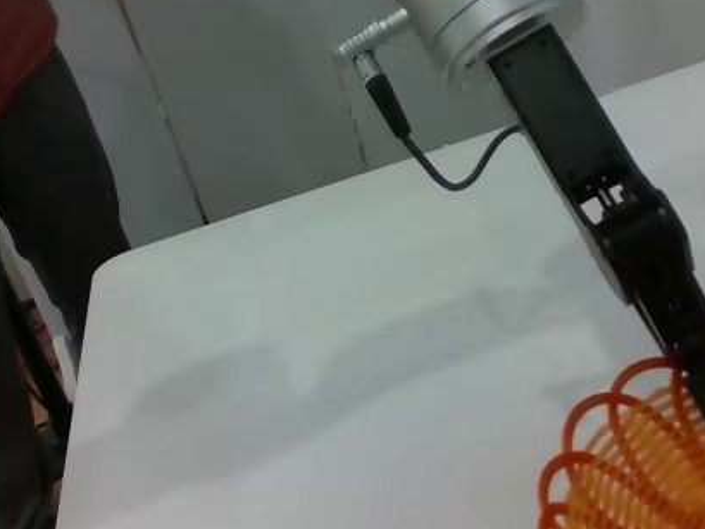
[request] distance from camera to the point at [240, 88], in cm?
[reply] 193.8
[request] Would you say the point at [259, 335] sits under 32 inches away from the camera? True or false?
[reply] True
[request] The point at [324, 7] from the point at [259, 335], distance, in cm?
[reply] 138.4
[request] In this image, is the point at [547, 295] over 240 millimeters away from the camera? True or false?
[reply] True
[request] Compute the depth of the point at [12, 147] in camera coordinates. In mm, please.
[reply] 1274
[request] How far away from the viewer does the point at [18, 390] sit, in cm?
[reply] 134.6
